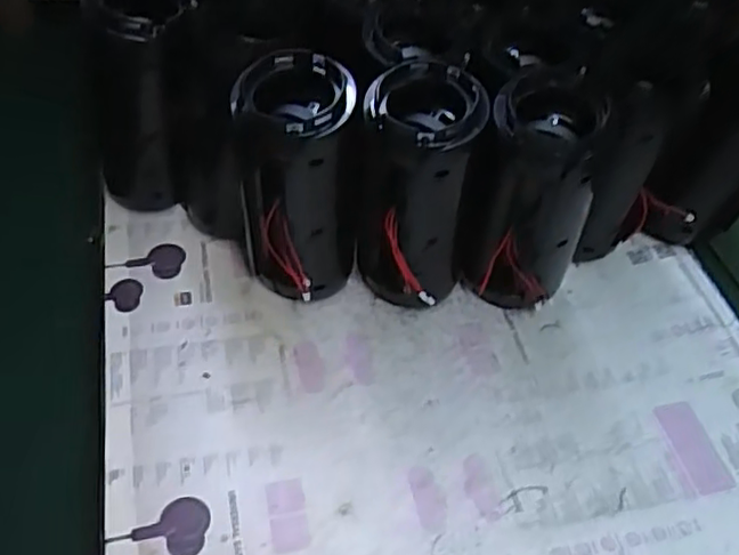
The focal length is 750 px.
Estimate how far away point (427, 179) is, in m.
0.39
